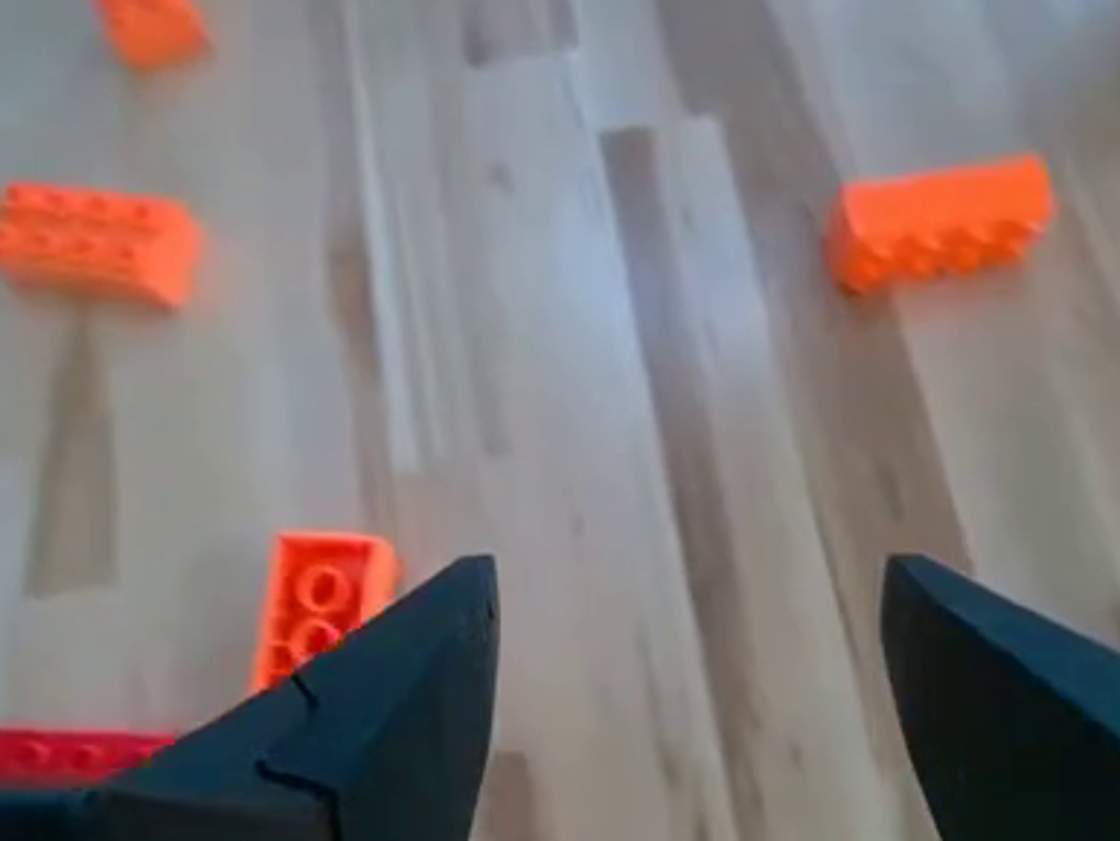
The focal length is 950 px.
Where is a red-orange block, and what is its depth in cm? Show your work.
Pixel: (106, 242)
Edge pixels: (83, 293), (99, 190)
Size in pixels = sqrt((99 - 83)^2 + (293 - 190)^2) = 104 px
Physical size ≈ 3.6 cm
Distance from the camera = focal length * physical size / size in pixels = 950 * 3.6 / 104 = 32.9 cm
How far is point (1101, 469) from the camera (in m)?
0.296
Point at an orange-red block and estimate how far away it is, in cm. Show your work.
Pixel: (952, 222)
Edge pixels: (828, 242), (1052, 206)
Size in pixels = sqrt((1052 - 828)^2 + (242 - 206)^2) = 227 px
Physical size ≈ 7.1 cm
Distance from the camera = focal length * physical size / size in pixels = 950 * 7.1 / 227 = 29.7 cm
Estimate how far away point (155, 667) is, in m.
0.294
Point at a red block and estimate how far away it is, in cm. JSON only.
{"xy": [7, 755], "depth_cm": 26.9}
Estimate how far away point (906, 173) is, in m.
0.329
